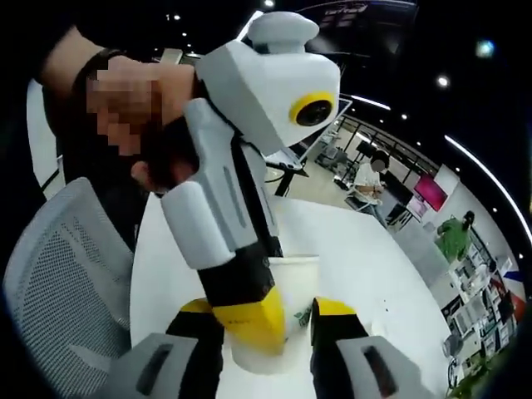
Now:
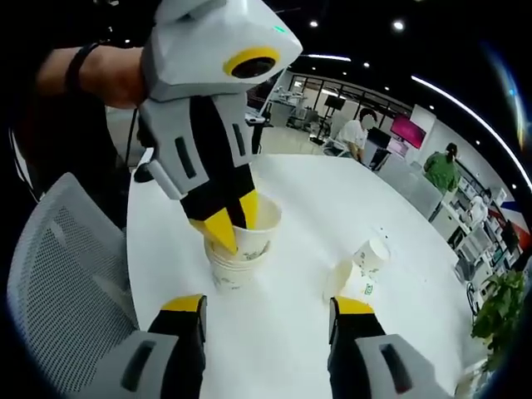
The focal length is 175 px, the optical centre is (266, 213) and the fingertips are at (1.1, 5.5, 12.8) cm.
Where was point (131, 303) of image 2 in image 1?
[127, 328]
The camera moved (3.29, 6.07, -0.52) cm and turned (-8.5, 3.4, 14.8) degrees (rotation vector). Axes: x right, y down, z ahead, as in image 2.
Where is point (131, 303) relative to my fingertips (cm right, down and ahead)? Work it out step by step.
In image 1: (127, 328)
Lens distortion: too large to triangulate
Depth ≈ 17.8 cm
Right of the camera ≈ -20.4 cm
Down from the camera ≈ 13.7 cm
From the fingertips = (right, down, depth) − fingertips = (-20.4, 13.7, 17.8) − (1.1, 5.5, 12.8) = (-21.5, 8.2, 5.0) cm
If I closed now, would that point be between the fingertips? no
